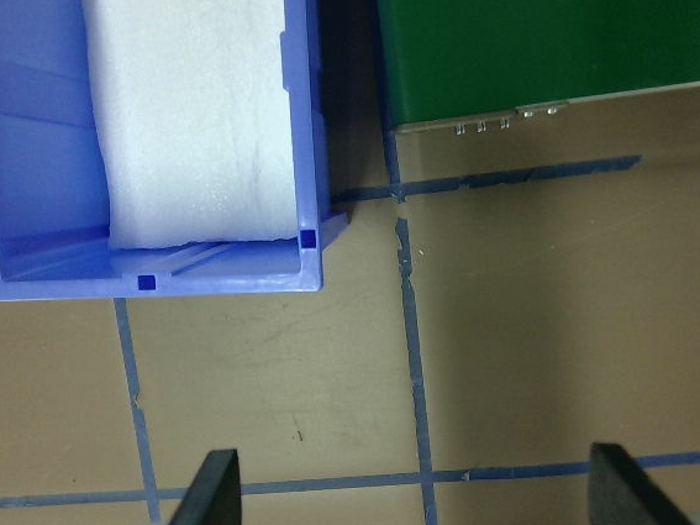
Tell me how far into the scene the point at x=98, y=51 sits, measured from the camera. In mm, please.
410

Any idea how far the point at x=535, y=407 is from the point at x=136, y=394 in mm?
329

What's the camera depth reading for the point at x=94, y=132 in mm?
422

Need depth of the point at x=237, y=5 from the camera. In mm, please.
397

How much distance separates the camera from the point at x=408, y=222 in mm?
442

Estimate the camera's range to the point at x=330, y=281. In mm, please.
455

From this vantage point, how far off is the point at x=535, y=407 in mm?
455

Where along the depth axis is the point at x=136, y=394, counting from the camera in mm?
488

